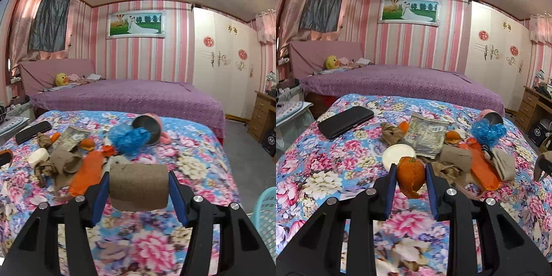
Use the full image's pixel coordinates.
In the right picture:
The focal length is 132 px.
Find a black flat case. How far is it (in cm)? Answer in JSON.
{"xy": [346, 124], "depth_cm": 29.7}
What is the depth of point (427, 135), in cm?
28.9
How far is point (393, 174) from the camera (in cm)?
10.2
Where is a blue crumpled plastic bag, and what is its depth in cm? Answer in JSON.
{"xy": [488, 131], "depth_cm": 27.8}
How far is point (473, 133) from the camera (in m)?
0.302
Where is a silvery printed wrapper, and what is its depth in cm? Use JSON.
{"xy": [428, 136], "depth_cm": 28.7}
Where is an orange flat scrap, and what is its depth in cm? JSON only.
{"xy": [483, 168], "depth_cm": 22.5}
